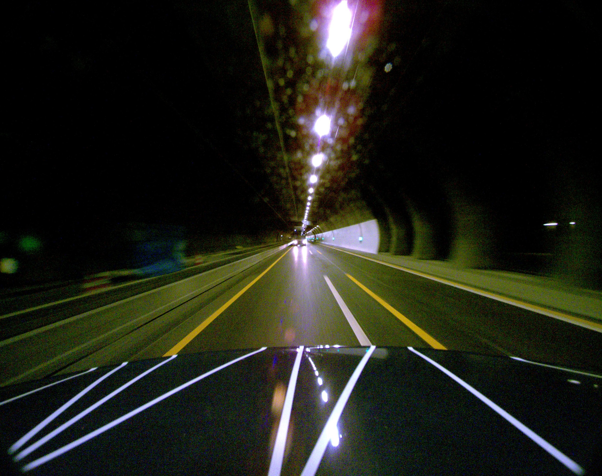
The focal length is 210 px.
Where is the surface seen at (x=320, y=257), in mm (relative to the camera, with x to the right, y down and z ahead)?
(1553, 1412, 17524)

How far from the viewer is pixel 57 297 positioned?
21.7 ft

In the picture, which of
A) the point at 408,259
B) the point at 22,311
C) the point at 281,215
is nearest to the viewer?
the point at 22,311

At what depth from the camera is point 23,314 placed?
5092 mm

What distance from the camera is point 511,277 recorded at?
7150 mm

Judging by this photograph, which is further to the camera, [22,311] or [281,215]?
[281,215]

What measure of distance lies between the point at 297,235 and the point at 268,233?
21779 mm

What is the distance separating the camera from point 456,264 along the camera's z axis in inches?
343

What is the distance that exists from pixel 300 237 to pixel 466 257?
36.3 metres

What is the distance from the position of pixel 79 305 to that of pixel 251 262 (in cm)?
704

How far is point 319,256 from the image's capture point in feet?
62.1

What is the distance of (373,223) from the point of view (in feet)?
61.7

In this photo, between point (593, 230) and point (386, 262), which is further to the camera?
point (386, 262)

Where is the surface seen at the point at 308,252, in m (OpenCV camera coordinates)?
(0.68, 1.36, 22.87)

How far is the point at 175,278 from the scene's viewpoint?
9.52 metres

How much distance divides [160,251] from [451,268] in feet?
42.4

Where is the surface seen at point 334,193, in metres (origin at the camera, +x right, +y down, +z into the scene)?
(3.37, -5.01, 22.41)

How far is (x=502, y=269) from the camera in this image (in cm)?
789

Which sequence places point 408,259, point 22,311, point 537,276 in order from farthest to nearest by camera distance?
point 408,259
point 537,276
point 22,311

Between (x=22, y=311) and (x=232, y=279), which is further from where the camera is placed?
(x=232, y=279)

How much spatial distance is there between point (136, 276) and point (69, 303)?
2397 mm

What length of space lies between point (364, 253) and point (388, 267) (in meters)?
7.90

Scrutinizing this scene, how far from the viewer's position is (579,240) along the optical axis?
497 cm
